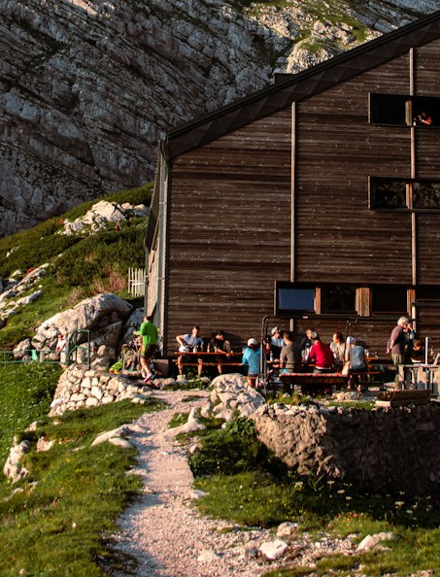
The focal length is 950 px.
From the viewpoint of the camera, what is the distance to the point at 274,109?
30876 mm

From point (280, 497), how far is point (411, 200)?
17199mm

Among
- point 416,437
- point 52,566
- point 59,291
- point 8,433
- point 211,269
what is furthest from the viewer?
point 59,291

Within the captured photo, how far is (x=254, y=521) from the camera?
48.7ft

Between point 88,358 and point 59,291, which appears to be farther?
point 59,291

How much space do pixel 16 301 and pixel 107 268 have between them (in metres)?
4.31

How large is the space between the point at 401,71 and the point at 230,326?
34.2ft

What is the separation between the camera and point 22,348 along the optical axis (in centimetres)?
3303

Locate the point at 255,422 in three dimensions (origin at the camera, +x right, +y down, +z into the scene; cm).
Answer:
(74, 267, 1940)

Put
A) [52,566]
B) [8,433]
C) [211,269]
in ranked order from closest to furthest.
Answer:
[52,566] → [8,433] → [211,269]

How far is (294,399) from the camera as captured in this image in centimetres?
2094

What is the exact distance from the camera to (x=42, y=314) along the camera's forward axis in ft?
128

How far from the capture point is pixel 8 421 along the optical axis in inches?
1012

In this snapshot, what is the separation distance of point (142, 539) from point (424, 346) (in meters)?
18.2

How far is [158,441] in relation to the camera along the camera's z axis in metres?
19.9

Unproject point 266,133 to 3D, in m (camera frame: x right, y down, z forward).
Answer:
(1.53, -5.09, 30.82)

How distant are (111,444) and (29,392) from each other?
8.74 metres

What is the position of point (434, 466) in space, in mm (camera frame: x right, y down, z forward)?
(4510, 3719, 20071)

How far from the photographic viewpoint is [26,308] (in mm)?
40662

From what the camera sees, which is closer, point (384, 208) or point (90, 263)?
point (384, 208)

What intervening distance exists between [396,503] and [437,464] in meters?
3.32

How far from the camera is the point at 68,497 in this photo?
1672 cm

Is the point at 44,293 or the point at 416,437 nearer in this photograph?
the point at 416,437
